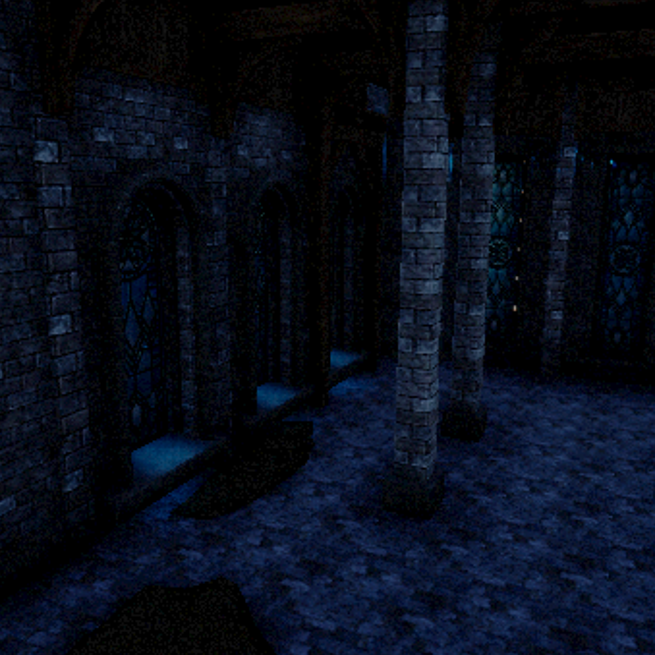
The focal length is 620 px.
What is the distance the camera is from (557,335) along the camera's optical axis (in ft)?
49.2

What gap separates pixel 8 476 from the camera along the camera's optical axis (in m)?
7.03

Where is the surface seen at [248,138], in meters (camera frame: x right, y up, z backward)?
(-1.31, 3.19, -10.41)

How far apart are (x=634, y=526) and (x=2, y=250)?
8652 mm

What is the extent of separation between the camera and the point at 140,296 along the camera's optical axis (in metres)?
9.10

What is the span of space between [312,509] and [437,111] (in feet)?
18.8

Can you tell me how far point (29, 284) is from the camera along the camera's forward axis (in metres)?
7.00

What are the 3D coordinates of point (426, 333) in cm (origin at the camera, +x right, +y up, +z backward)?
(134, -7, -823)

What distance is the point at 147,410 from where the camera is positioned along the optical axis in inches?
375

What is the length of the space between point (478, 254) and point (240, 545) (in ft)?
20.2

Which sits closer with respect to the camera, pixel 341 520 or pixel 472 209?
pixel 341 520

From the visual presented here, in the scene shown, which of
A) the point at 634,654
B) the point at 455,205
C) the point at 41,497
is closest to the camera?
the point at 634,654

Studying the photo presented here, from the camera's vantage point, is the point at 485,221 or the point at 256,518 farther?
the point at 485,221

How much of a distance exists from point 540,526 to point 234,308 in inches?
231

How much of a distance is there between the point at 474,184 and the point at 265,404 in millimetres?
5440

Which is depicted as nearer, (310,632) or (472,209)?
(310,632)

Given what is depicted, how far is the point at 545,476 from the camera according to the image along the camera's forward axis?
996 cm

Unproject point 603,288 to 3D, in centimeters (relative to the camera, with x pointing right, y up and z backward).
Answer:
(679, 96, -1477)

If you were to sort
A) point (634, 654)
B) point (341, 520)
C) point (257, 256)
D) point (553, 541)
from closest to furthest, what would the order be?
point (634, 654)
point (553, 541)
point (341, 520)
point (257, 256)

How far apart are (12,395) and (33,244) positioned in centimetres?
166

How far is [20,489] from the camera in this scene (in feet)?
23.6

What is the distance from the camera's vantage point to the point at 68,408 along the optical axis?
7579mm

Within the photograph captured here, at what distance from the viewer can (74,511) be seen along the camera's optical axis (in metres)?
7.83
